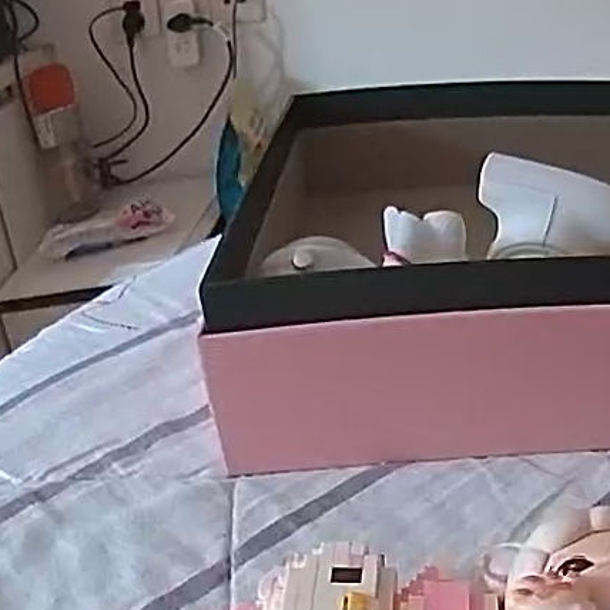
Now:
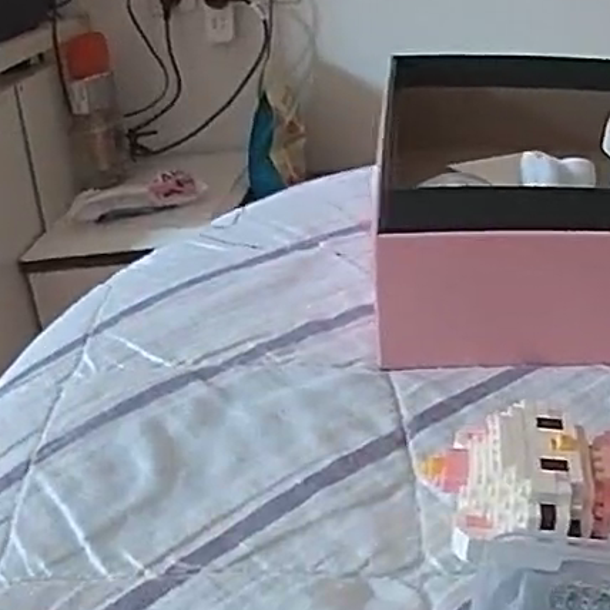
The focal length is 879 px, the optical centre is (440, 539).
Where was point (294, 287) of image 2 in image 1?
[155, 378]
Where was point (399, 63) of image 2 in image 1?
[297, 102]
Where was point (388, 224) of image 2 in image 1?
[212, 324]
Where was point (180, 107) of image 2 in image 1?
[148, 135]
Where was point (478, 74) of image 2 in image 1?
[386, 108]
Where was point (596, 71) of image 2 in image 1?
[511, 95]
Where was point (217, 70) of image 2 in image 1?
[183, 95]
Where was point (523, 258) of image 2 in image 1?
[364, 350]
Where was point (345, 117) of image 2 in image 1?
hidden
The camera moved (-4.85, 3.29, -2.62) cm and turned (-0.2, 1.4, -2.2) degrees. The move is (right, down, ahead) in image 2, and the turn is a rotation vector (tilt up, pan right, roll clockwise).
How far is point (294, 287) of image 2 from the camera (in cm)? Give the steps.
In image 1: (155, 378)
Lens distortion: too large to triangulate
Estimated depth ~ 31.4 cm
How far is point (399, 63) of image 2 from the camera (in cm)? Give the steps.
In image 1: (297, 102)
Lens distortion: too large to triangulate
Estimated depth ~ 41.0 cm
